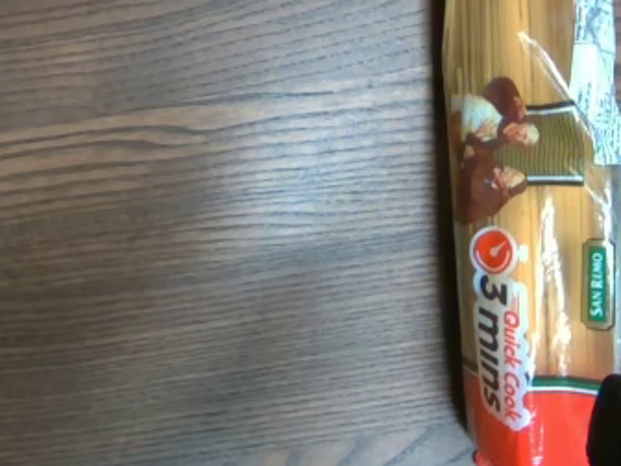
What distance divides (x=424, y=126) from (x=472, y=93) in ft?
0.107

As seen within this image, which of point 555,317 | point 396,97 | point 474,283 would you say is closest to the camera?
point 555,317

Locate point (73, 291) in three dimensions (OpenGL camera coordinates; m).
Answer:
(-0.105, -0.026, -0.259)

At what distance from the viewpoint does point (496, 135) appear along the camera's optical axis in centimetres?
23.8

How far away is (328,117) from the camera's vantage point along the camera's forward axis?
0.267 metres

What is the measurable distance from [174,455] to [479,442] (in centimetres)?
13.1

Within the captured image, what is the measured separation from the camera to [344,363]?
10.92 inches

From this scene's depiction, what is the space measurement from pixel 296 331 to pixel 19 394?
12.5cm

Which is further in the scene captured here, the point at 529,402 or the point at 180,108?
the point at 180,108

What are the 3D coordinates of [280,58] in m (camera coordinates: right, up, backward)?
(-0.014, 0.078, -0.262)

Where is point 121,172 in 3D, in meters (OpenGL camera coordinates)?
(-0.083, 0.026, -0.257)

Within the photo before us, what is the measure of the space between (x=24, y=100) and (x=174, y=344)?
0.412 feet

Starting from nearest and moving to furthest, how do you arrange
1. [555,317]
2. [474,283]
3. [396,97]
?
1. [555,317]
2. [474,283]
3. [396,97]

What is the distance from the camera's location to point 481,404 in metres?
0.249

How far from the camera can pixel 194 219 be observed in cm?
26.3

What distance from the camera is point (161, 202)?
261 millimetres

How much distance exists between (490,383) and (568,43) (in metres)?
0.130

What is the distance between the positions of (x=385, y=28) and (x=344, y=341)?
14.2cm

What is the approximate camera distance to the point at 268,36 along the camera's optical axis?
10.27 inches

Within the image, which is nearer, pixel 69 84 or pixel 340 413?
pixel 69 84

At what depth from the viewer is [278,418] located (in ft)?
0.903

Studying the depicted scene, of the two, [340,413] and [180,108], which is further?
[340,413]

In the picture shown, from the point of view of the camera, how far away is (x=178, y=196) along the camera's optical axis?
26.1 centimetres
